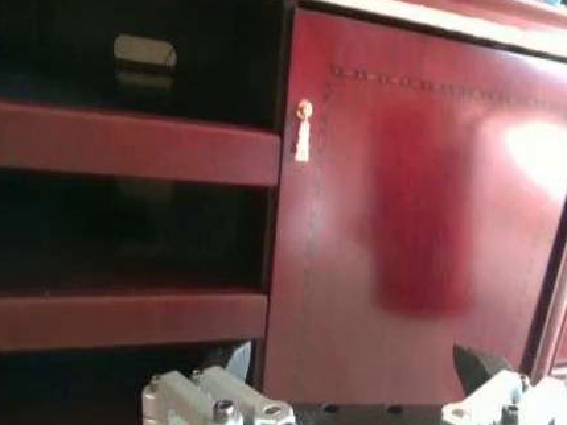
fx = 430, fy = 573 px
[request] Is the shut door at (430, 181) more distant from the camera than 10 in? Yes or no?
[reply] yes
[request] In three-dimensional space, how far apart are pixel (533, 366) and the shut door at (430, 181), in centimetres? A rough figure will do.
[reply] roughly 35 cm
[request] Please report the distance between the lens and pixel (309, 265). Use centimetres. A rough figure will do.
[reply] roughly 55 cm
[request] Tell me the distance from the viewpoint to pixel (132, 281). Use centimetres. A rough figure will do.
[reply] roughly 54 cm
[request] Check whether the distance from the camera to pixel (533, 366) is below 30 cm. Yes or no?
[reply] no
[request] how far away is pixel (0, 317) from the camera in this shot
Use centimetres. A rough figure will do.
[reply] roughly 49 cm
